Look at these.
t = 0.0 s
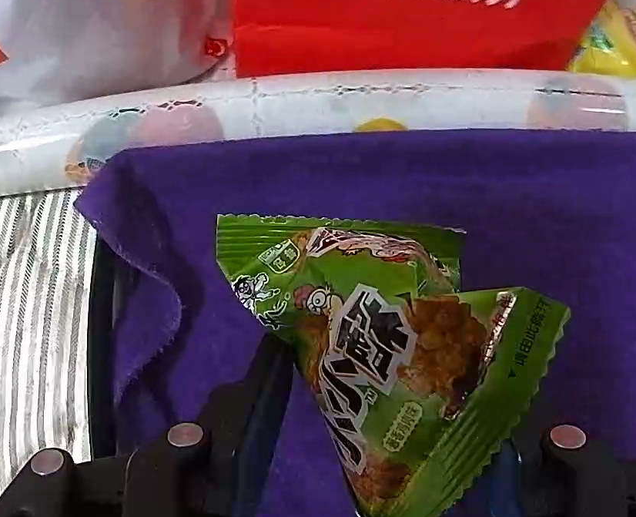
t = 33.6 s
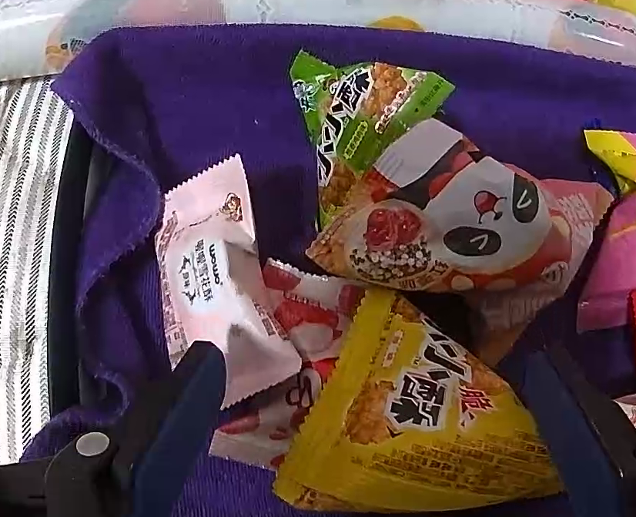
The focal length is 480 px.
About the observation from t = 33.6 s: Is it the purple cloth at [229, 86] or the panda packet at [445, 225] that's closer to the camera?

panda packet

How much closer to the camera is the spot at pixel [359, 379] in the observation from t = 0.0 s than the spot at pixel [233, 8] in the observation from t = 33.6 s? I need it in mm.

89

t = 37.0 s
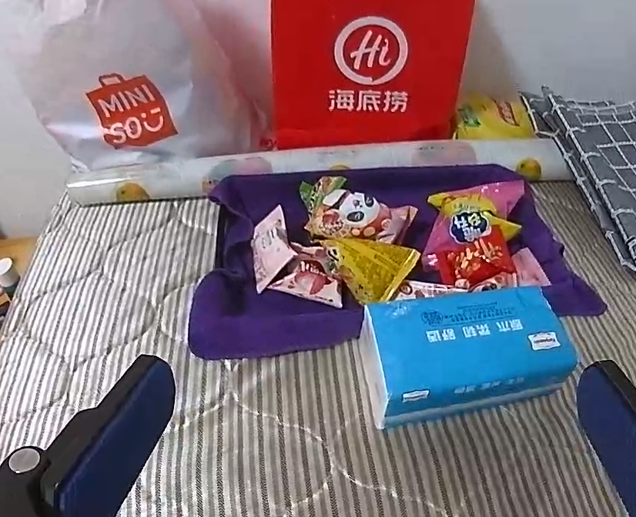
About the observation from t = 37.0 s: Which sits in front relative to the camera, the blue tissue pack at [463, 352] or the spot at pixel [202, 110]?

blue tissue pack at [463, 352]

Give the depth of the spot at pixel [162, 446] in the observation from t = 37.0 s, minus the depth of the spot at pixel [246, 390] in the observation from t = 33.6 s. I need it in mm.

201

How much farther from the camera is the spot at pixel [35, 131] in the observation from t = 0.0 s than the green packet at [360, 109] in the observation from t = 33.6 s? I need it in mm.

54

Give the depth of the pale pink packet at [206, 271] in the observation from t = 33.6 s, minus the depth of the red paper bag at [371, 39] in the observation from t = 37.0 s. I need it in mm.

-349

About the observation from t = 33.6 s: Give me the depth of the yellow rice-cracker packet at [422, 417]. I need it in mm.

119

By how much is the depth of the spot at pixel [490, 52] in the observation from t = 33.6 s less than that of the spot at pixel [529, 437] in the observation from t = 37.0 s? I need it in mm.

130

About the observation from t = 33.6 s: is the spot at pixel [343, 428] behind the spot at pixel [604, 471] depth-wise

Yes

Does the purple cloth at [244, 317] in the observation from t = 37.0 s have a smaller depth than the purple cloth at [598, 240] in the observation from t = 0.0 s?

No

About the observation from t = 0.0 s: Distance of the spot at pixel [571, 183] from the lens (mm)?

248

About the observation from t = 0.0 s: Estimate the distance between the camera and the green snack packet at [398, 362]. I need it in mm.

82

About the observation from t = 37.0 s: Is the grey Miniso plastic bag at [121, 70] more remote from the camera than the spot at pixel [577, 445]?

Yes

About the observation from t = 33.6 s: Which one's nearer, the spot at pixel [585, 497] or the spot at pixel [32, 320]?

spot at pixel [585, 497]

